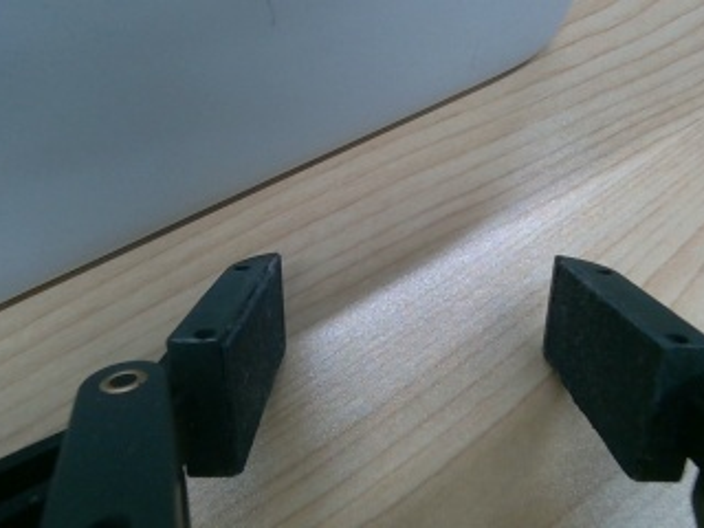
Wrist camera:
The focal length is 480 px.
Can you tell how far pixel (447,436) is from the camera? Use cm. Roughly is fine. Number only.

10

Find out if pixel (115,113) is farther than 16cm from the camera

No.

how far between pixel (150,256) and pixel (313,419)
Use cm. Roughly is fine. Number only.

6

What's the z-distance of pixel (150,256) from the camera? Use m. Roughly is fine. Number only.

0.12

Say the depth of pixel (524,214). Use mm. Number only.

124

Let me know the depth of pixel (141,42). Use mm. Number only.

83

